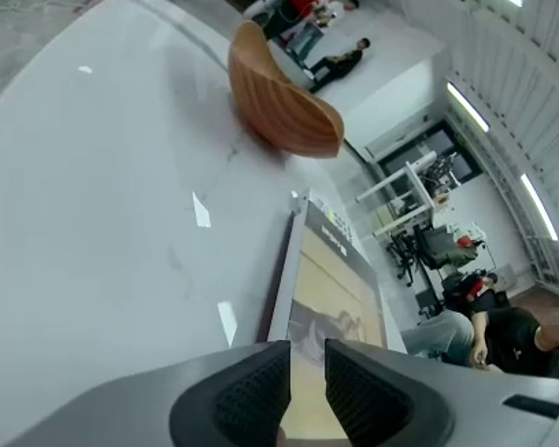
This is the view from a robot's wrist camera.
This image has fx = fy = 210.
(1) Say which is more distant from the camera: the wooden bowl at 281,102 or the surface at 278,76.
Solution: surface at 278,76
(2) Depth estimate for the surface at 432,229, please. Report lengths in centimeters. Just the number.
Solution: 224
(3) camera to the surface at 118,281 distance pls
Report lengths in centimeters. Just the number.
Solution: 9
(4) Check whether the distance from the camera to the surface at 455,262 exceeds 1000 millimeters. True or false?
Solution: True
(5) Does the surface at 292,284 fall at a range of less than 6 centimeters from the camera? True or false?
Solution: False
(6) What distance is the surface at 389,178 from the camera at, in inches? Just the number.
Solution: 82
